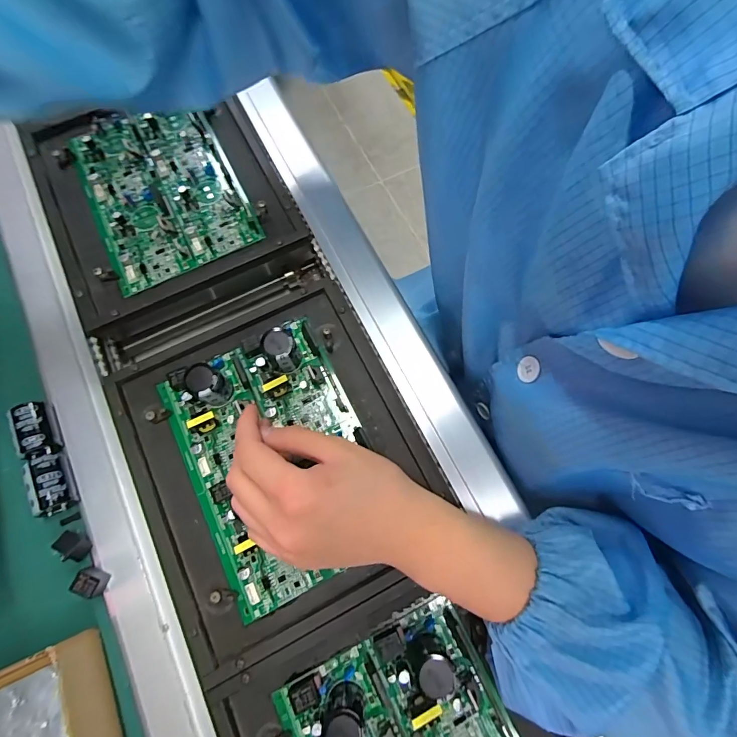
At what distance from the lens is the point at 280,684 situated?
30.9cm

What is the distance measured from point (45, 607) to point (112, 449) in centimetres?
12.4

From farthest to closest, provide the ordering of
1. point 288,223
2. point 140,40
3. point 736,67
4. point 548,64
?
point 288,223, point 140,40, point 548,64, point 736,67

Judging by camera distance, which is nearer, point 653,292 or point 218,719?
point 653,292

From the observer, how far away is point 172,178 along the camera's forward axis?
0.440 m

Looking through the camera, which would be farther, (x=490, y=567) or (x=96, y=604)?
(x=96, y=604)

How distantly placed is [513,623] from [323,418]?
0.207 meters

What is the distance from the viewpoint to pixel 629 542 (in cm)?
28.0

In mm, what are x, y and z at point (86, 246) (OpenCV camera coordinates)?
(-319, -138, 456)

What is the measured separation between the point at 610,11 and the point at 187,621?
437 mm

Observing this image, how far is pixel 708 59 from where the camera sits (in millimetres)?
136

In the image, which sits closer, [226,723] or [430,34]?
[430,34]

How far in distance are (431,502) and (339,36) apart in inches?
14.34

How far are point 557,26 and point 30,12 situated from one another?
0.970 feet

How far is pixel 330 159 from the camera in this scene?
1375 mm

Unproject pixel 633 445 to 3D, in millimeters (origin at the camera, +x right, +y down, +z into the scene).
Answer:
(139, 40, 212)

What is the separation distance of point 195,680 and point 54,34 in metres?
0.445

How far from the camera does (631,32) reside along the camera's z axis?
0.491 ft

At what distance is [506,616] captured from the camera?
252mm

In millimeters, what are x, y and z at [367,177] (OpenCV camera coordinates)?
(-4, -675, 1426)

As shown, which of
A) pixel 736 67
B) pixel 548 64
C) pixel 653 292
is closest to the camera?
pixel 736 67

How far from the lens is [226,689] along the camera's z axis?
299 millimetres

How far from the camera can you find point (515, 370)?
0.321m
